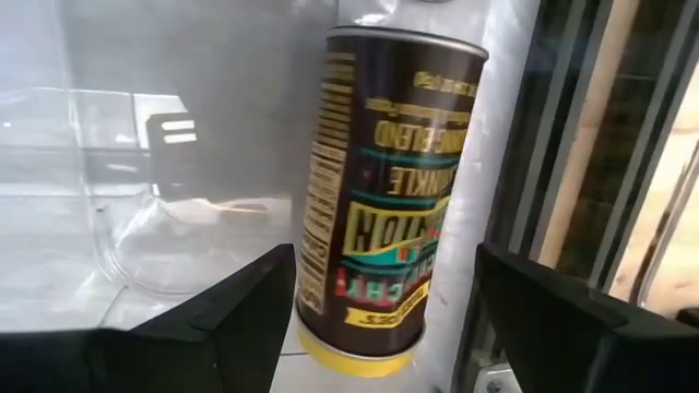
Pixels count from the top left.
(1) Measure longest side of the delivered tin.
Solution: My estimate is 99 mm.
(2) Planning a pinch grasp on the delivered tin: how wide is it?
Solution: I'd say 41 mm.
